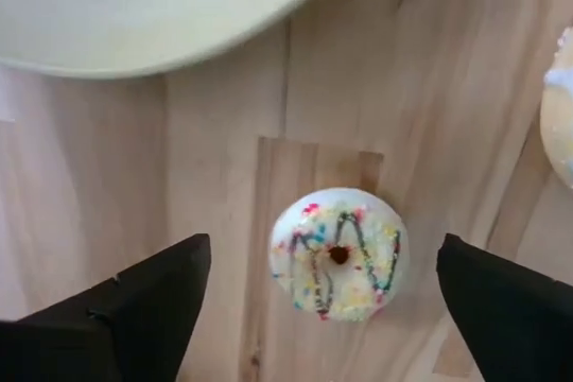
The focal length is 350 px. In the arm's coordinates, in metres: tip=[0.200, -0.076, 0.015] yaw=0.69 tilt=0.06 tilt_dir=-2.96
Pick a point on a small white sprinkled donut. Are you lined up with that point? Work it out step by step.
Small white sprinkled donut: pixel (337, 255)
Going straight down, the gripper lands at: (329, 249)
Gap right in the picture ≈ 0.003 m
Gap up in the picture ≈ -0.004 m
Picture right, in the arm's axes = (cos(yaw), sin(yaw)) = (cos(0.69), sin(0.69)) = (0.771, 0.637)
Picture up, in the arm's axes = (-sin(yaw), cos(yaw)) = (-0.637, 0.771)
Move = gap right × picture right + gap up × picture up = 0.003 × (0.771, 0.637) + (-0.004) × (-0.637, 0.771) = (0.005, -0.001) m
New position = tip + move = (0.200, -0.076) + (0.005, -0.001) = (0.205, -0.077) m
Distance to move = √(0.005² + (-0.001)²) = 0.005 m
Lined up (within 0.02 m)? 0.005 < 0.02, so yes
